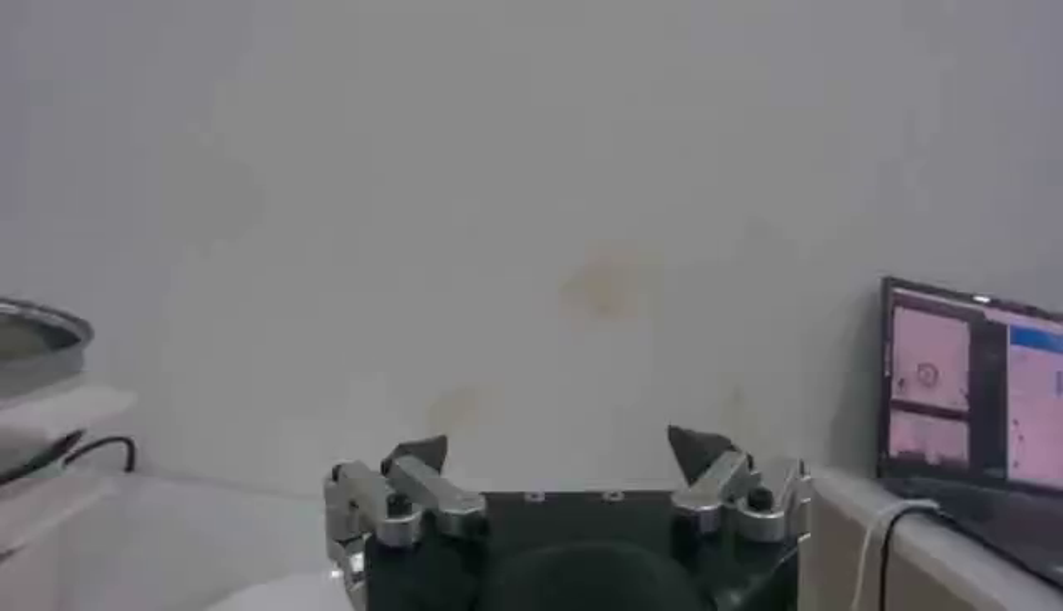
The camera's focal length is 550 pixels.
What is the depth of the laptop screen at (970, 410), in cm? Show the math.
Actual span ≈ 22.4 cm
Endpoints: (969, 481), (973, 294)
Apparent span = √((973 − 969)² + (481 − 294)²) = 187 px
Distance from the camera = focal length × actual span / apparent span = 550 × 22.4 / 187 = 65.9 cm
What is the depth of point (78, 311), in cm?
60.8
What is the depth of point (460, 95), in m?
0.61
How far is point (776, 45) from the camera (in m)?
0.63
